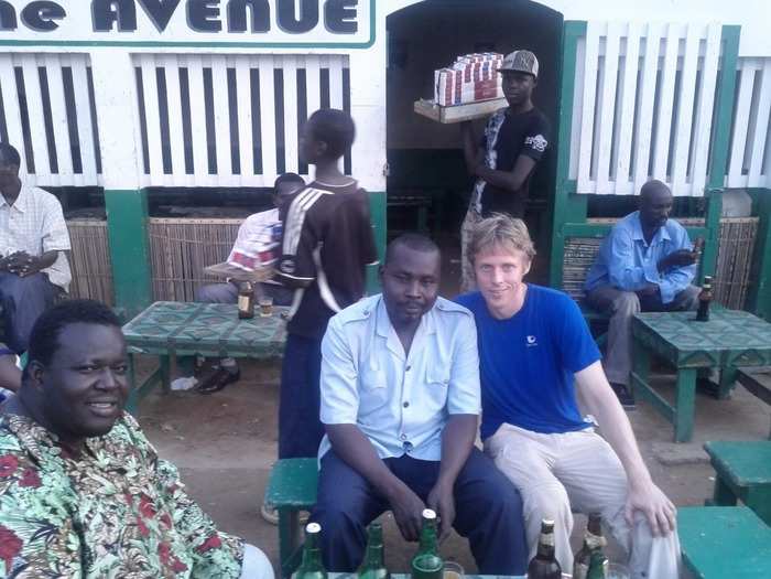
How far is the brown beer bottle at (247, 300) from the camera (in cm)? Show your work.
Edge pixels: (246, 281), (246, 318)
True size parallel to the image plane ≈ 22.7 cm
Size in the image = 318 - 281 = 37 px
Focal length ≈ 750 px
Depth = focal length · true size / size in the image = 750 · 22.7 / 37 = 460.1 cm
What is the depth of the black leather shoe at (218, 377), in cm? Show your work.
Edge pixels: (196, 390), (239, 367)
True size parallel to the image plane ≈ 33.3 cm
Size in the image = √((239 - 196)² + (390 - 367)²) = 49 px
Depth = focal length · true size / size in the image = 750 · 33.3 / 49 = 509.7 cm
